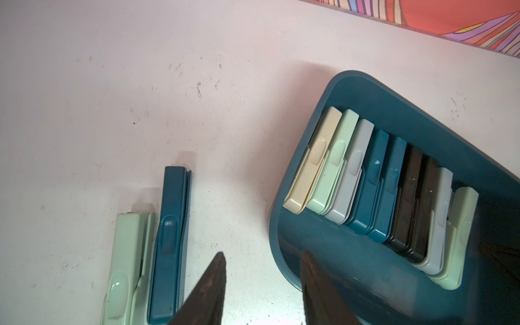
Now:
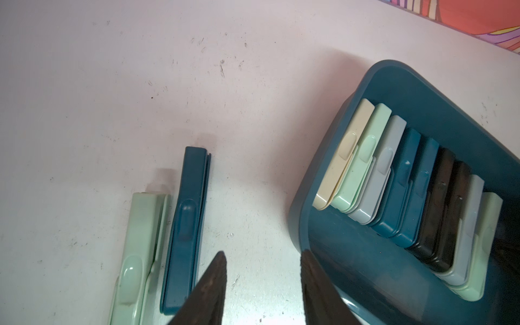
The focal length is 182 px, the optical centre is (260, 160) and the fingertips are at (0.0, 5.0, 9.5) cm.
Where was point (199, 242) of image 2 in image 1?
[182, 255]
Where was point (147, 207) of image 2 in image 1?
[131, 226]
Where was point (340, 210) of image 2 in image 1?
[316, 212]
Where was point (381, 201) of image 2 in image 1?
[354, 200]
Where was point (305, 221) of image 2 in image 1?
[274, 226]
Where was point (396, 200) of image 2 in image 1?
[368, 198]
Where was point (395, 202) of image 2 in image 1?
[367, 200]
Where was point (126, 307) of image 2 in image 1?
[115, 321]
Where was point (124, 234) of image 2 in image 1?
[111, 252]
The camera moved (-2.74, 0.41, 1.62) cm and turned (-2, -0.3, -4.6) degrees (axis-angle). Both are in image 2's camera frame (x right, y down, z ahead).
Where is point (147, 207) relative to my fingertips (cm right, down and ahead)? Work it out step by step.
In image 1: (131, 226)
Lens distortion: small
Without the rotation = (131, 226) rotated by (2, 0.3, 4.6) degrees = (129, 208)
Parallax in x = 129 - 147 = -18 px
Pixels from centre = 129 - 260 = -131 px
Depth = (focal length * move right - pixels from centre * move ahead) / parallax = (182 * (-2.74) - (-131) * 1.62) / (-18) = (-498.68 - (-212.22)) / (-18) = -286.46 / (-18) = 15.9 cm
Right of the camera ≈ -9.9 cm
Down from the camera ≈ 3.9 cm
From the fingertips = (right, down, depth) - fingertips = (-9.9, 3.9, 15.9) - (0.0, 5.0, 9.5) = (-9.9, -1.1, 6.4) cm
Between the fingers? no
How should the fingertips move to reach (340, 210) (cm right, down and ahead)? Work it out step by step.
In image 1: (316, 212)
Lens distortion: small
Without the rotation = (316, 212) rotated by (2, 0.3, 4.6) degrees = (312, 210)
Parallax in x = 312 - 340 = -28 px
Pixels from centre = 312 - 260 = 52 px
Depth = (focal length * move right - pixels from centre * move ahead) / parallax = (182 * (-2.74) - 52 * 1.62) / (-28) = (-498.68 - 84.24) / (-28) = -582.92 / (-28) = 20.8 cm
Right of the camera ≈ 9.2 cm
Down from the camera ≈ 5.3 cm
From the fingertips = (right, down, depth) - fingertips = (9.2, 5.3, 20.8) - (0.0, 5.0, 9.5) = (9.2, 0.3, 11.3) cm
Between the fingers? no
